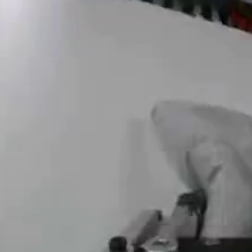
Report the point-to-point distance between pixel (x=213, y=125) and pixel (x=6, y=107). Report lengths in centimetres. 14.3 cm
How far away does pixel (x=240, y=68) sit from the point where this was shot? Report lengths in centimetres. 42.5 cm
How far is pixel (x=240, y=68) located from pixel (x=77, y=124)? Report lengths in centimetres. 23.4 cm
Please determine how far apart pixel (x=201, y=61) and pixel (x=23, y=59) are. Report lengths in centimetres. 18.5 cm
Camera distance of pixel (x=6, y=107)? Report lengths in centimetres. 27.4 cm
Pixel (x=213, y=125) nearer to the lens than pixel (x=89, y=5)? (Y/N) Y
